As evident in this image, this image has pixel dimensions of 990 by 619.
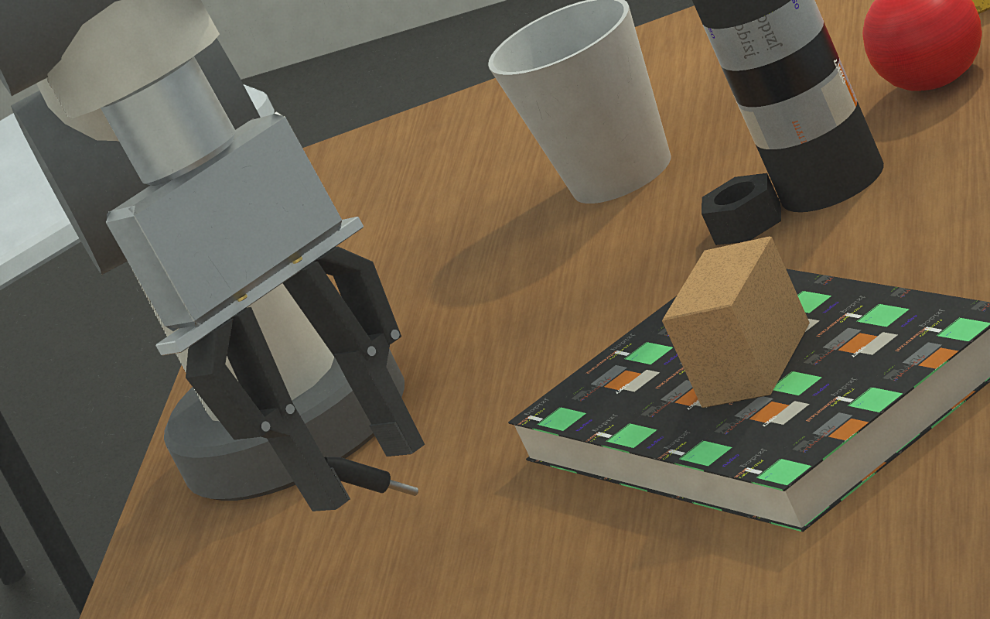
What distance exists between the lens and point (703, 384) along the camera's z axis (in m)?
1.783

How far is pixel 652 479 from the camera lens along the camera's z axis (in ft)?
5.855

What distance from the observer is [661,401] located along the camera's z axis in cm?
181.8

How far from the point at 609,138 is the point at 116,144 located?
1.095ft

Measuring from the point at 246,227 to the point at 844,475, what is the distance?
11.71 inches

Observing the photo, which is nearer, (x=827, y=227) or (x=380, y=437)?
(x=380, y=437)

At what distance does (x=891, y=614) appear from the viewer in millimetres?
1593

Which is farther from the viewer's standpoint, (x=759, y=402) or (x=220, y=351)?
(x=759, y=402)

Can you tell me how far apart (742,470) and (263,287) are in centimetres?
23.8

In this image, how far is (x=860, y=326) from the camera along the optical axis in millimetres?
1797

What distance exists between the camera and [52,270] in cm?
499.4

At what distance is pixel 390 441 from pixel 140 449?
2.628 m

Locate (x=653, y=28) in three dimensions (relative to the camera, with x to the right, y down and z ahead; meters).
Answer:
(0.101, -0.179, 2.361)

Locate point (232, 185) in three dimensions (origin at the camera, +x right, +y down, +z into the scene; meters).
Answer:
(-0.118, -0.056, 1.667)

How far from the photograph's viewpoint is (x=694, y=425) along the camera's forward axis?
177.9cm

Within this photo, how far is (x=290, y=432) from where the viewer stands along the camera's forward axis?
1676 millimetres

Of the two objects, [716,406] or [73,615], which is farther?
[73,615]
